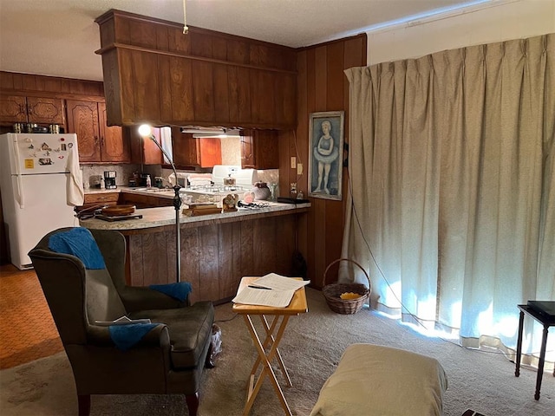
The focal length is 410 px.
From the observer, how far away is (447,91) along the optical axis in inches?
119

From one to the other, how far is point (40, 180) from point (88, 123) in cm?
129

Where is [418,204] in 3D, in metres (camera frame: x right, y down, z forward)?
(1.12, -0.02, 3.29)

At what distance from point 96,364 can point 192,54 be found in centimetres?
251

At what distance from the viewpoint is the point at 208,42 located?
3.58 m

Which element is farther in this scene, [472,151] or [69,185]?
[69,185]

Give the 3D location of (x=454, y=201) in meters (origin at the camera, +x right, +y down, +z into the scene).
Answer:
(1.30, -0.05, 3.04)

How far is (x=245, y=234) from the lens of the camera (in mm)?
4059

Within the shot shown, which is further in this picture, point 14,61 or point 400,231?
point 14,61

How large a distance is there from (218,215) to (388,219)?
1460 mm

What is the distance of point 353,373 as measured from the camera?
1.86m

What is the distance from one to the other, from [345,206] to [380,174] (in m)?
0.57

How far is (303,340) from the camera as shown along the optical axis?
3.15 m

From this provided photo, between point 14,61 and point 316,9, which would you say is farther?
point 14,61

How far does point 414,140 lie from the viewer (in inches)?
129

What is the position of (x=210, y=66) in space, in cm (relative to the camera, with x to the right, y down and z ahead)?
(-59, -124, 361)

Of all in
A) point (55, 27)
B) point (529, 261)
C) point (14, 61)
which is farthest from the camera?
point (14, 61)

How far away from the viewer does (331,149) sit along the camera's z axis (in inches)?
157

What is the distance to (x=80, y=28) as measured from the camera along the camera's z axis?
3361 mm

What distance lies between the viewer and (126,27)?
3.10 metres

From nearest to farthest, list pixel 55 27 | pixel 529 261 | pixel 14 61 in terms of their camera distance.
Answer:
1. pixel 529 261
2. pixel 55 27
3. pixel 14 61

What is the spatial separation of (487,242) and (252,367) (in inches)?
72.7

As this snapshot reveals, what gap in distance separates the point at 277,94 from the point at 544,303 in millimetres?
2876
